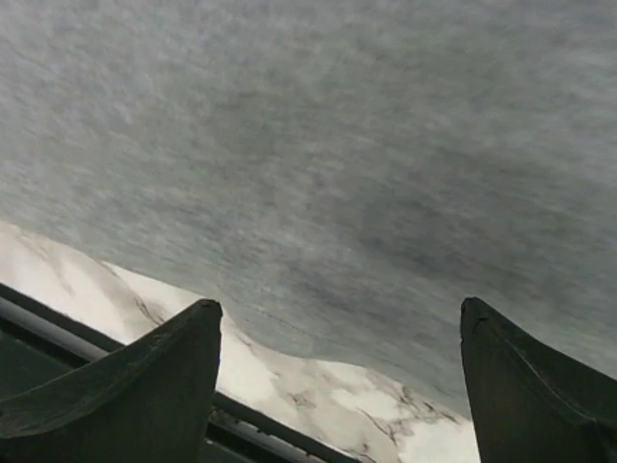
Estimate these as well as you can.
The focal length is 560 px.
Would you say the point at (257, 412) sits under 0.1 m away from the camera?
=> no
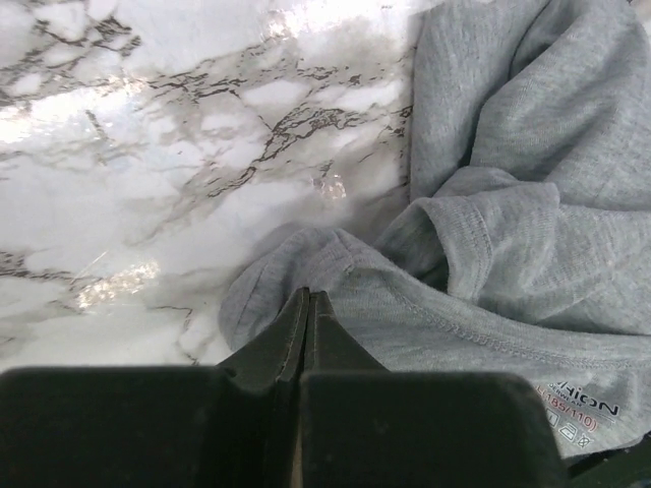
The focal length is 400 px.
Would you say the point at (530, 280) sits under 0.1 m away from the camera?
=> no
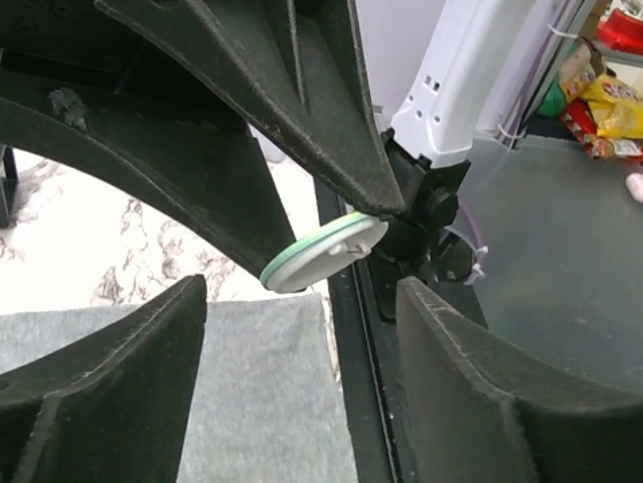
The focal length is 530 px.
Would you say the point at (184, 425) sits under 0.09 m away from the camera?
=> no
